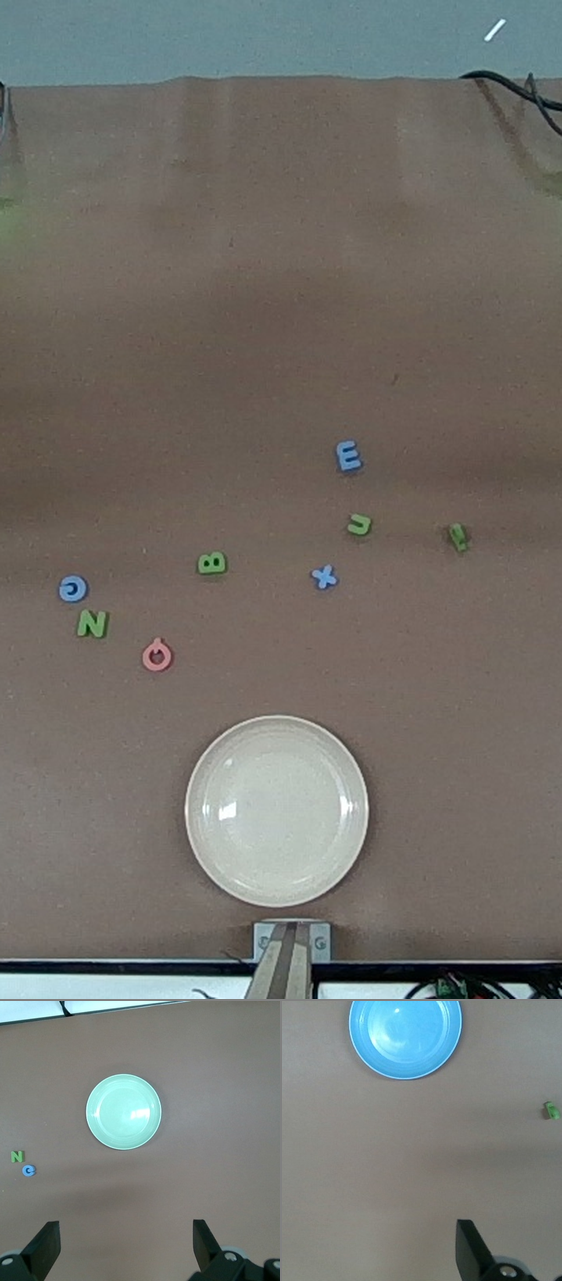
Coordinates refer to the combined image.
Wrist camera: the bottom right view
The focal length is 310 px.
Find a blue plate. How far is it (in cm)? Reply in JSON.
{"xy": [404, 1021], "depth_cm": 56.8}
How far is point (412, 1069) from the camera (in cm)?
57.2
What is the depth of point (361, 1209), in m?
0.635
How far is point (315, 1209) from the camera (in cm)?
64.1
